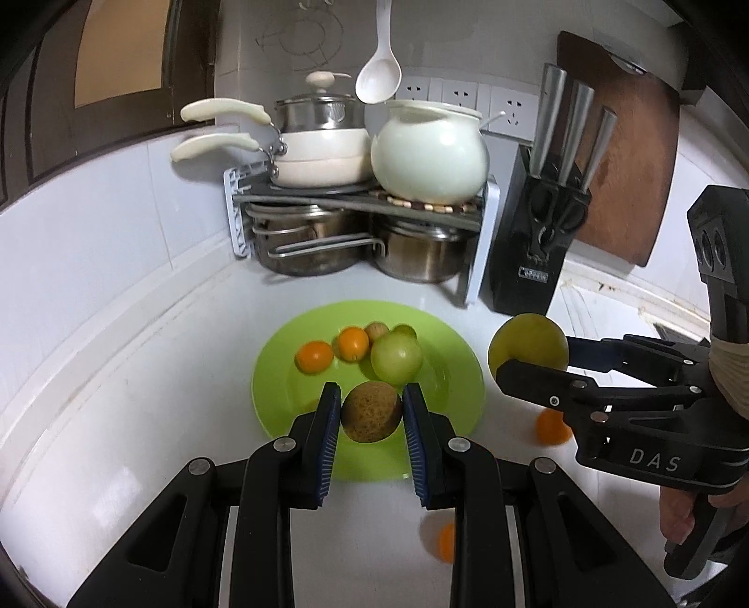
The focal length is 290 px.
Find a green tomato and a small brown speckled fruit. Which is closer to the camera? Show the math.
Green tomato: at (397, 357), depth ~ 24.8 cm
Small brown speckled fruit: at (370, 410), depth ~ 10.8 cm
Comparison: 10.8 < 24.8
Closer: small brown speckled fruit
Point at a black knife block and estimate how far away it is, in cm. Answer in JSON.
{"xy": [538, 243], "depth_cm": 30.9}
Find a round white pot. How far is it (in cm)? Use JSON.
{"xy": [428, 151], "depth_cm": 27.4}
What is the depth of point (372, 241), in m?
0.40
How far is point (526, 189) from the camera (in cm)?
26.5
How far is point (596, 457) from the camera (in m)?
0.07
